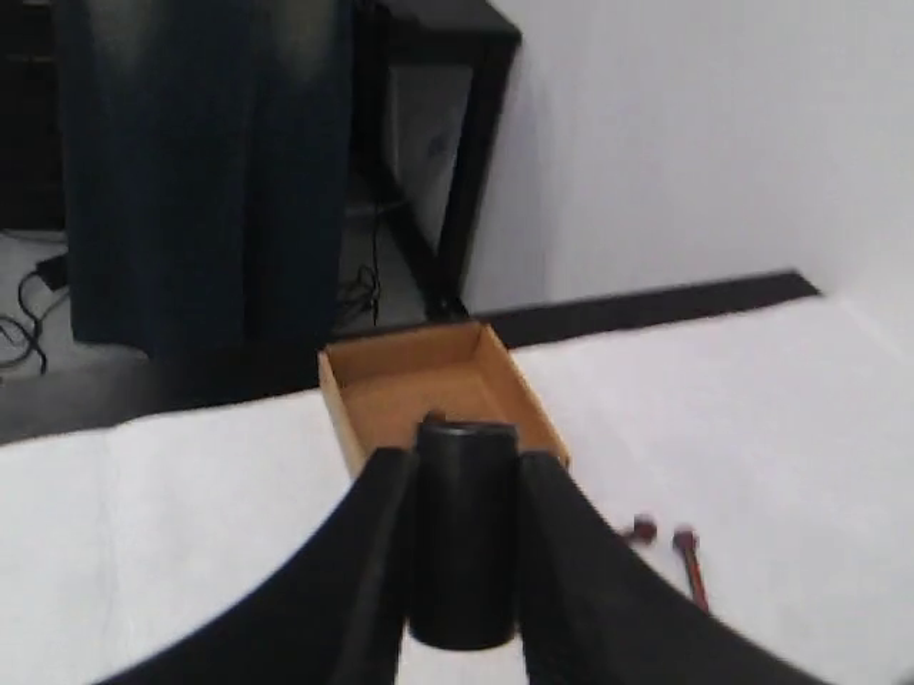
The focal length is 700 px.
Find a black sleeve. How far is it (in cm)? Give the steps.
Position in the image: (460, 548)
Opposite edges: (459, 650), (469, 421)
Size in pixels = sqrt((469 - 459)^2 + (650 - 421)^2) = 229 px
True size: about 3.5 cm
Depth = focal length * true size / size in pixels = 700 * 3.5 / 229 = 10.7 cm
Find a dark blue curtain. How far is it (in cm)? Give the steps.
Position in the image: (202, 159)
Opposite edges: (64, 179), (346, 179)
Size in pixels = 346 - 64 = 282 px
True size: about 42.6 cm
Depth = focal length * true size / size in pixels = 700 * 42.6 / 282 = 105.7 cm
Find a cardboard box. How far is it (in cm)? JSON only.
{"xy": [407, 393], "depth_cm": 59.9}
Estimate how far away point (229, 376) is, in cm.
58.3
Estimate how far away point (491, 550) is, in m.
0.112
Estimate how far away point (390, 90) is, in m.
2.041
